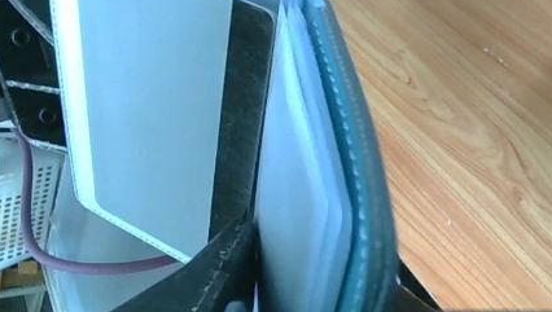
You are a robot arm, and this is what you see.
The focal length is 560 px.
Prompt: What's the depth of the spot at pixel (188,0) in this frame?
Response: About 12.3 centimetres.

Prompt: which one closer to camera, the spot at pixel (184,291) or the spot at pixel (188,240)?
Response: The spot at pixel (184,291).

Prompt: Please compute the straight-line distance between the spot at pixel (188,240) and the spot at pixel (184,291).
Response: About 7.5 centimetres.

Prompt: Between the spot at pixel (236,97) and the spot at pixel (171,231), which is further from where the shot was taken?
Response: The spot at pixel (171,231).

